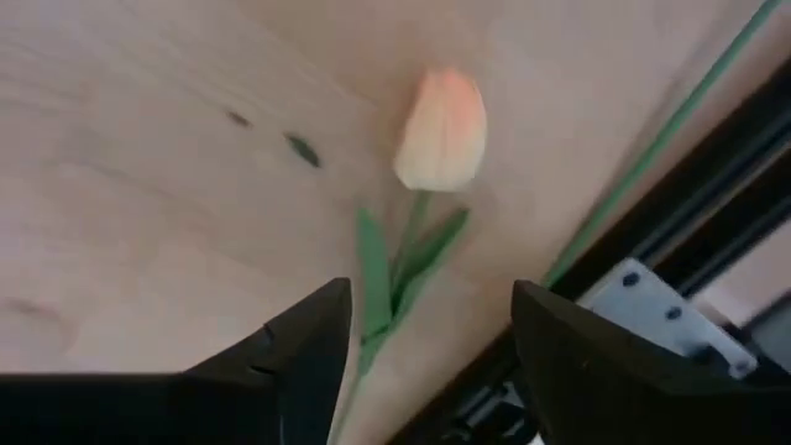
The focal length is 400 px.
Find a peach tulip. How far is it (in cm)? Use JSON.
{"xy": [449, 155], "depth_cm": 16.5}
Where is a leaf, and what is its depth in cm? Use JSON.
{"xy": [372, 249], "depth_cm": 19.9}
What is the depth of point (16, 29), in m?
0.123
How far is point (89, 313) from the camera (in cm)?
18.3
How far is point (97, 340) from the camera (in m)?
0.191
